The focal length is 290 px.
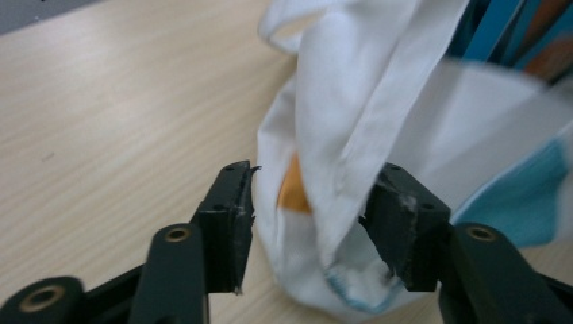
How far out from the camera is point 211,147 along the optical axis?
0.21 metres

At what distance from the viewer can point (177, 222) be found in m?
0.18

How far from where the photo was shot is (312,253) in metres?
0.14

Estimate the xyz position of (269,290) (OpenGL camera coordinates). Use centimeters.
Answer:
(-0.9, -6.7, -15.1)

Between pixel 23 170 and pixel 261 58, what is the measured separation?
0.20m

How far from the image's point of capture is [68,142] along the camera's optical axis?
21.8 cm

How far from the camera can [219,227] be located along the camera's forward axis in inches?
2.94

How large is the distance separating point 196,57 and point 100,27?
0.13 metres

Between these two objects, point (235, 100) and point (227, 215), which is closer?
point (227, 215)

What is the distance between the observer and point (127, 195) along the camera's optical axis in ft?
0.62

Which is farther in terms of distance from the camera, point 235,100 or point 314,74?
point 235,100

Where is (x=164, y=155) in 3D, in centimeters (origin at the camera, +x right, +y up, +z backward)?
(-8.7, 0.5, -20.8)

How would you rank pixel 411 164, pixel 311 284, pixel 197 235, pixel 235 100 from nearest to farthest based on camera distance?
1. pixel 197 235
2. pixel 311 284
3. pixel 411 164
4. pixel 235 100

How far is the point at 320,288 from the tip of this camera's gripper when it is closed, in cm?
5.7

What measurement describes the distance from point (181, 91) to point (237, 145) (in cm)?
8.1

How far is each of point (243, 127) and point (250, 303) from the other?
0.405ft

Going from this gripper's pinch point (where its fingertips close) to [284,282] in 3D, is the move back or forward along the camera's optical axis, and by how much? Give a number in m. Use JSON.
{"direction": "forward", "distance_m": 0.028}

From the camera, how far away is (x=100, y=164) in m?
0.20

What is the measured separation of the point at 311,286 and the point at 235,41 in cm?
24.5

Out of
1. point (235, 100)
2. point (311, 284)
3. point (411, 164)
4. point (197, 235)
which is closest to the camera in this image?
point (197, 235)

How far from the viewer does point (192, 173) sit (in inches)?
7.81

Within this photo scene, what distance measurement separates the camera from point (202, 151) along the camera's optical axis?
21.0 centimetres

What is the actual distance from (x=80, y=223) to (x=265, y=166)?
0.12m

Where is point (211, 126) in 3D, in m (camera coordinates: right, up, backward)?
(-0.058, 0.028, -0.224)

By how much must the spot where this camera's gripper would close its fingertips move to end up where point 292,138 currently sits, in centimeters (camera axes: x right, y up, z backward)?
(-0.6, 2.4, -8.7)

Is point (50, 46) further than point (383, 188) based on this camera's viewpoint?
Yes

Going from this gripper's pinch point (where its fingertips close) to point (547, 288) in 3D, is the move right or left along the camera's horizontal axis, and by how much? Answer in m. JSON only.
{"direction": "right", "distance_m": 0.035}
